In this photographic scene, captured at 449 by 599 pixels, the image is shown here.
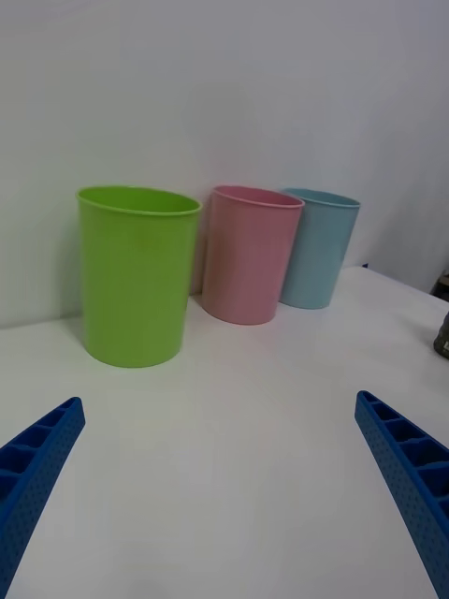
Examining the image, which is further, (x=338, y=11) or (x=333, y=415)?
(x=338, y=11)

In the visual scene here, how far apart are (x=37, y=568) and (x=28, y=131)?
18.41 inches

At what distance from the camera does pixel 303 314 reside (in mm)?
729

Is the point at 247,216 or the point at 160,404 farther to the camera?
the point at 247,216

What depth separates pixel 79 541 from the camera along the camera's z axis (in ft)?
0.975

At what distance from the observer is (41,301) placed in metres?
0.569

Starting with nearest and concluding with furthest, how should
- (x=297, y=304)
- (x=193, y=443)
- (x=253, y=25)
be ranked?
(x=193, y=443)
(x=253, y=25)
(x=297, y=304)

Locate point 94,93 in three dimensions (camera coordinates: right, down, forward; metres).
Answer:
(-0.170, -0.274, 0.480)

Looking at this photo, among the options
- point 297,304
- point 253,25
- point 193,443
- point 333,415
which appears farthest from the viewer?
point 297,304

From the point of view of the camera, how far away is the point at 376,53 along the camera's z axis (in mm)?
746

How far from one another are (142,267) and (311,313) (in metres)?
0.412

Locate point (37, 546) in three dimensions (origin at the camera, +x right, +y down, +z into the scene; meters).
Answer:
(-0.148, 0.195, 0.290)

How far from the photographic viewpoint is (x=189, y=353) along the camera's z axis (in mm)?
556

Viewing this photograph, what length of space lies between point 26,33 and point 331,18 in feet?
1.676

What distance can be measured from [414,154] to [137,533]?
3.574 feet

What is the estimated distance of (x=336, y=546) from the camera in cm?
32.2

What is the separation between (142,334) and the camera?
485 mm

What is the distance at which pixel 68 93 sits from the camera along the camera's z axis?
464mm

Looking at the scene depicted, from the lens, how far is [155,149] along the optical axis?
56.5 centimetres

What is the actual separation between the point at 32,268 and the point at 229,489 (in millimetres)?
411

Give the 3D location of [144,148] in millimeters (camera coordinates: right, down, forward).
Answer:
(-119, -232, 555)

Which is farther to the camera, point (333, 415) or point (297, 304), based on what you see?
point (297, 304)

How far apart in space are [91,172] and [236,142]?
0.857 feet
